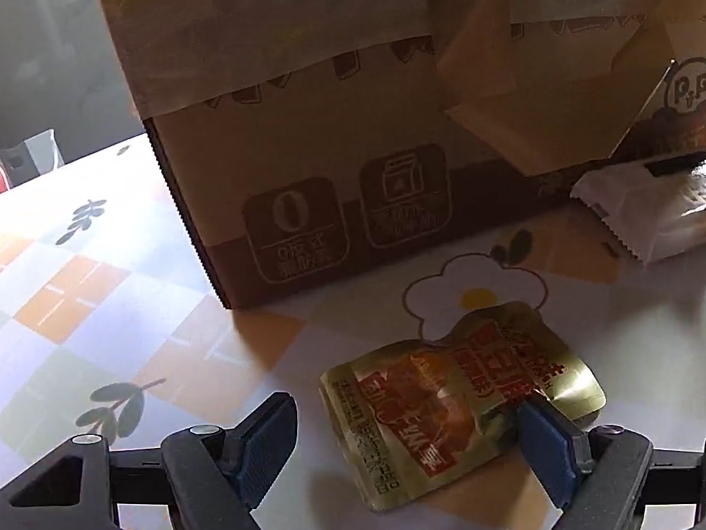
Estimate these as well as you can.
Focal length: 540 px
> Splitting the image with a vertical line between the gold snack pouch and the cracker packet near (669, 215), is the gold snack pouch in the right or left part?
left
> Which side of the gold snack pouch is the cracker packet near (669, 215) on, right or left?
right
